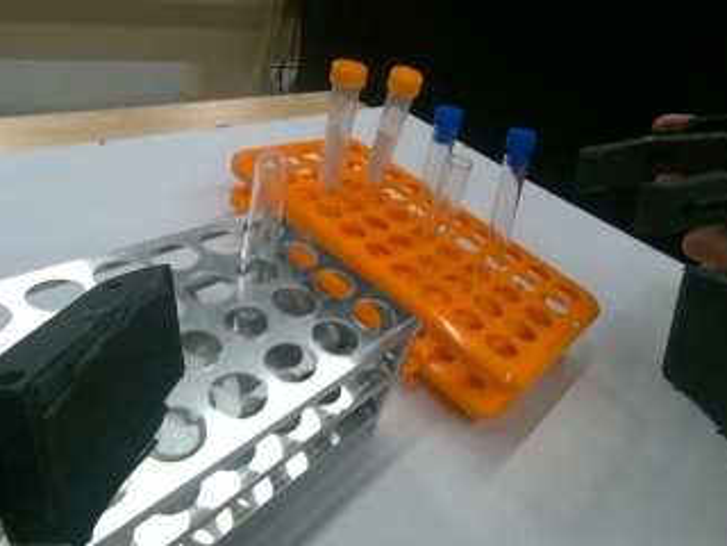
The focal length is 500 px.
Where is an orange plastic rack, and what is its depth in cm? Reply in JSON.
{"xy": [503, 315], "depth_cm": 27.5}
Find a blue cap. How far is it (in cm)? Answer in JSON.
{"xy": [448, 114], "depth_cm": 28.5}
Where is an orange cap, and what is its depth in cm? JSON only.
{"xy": [348, 71], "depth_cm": 28.8}
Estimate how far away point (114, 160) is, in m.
0.386
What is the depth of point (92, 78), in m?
1.937
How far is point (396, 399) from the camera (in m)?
0.272
